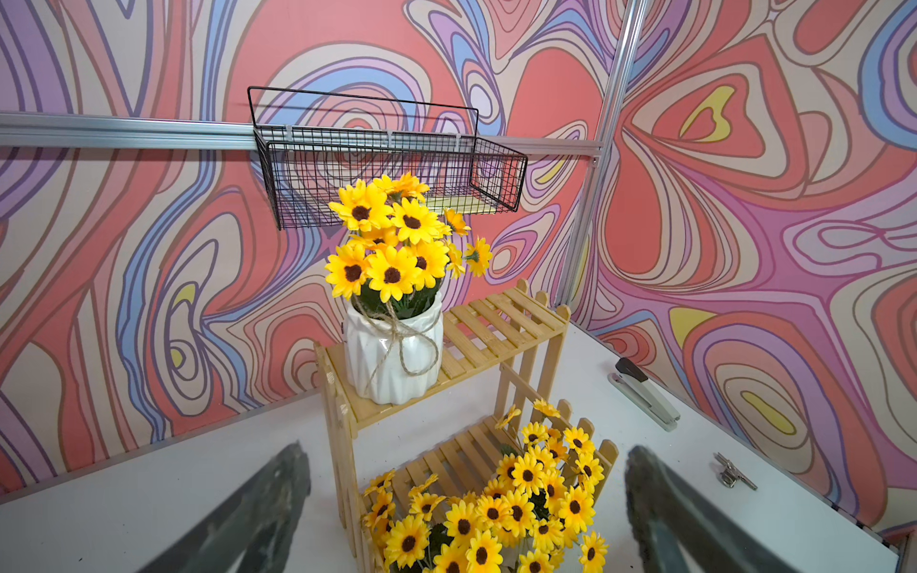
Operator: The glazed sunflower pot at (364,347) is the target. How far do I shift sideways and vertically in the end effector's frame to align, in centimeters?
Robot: Left 7.7 centimeters; down 7.2 centimeters
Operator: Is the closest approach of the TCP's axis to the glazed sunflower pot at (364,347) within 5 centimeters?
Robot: No
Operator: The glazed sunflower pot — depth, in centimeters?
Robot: 25.7 centimeters
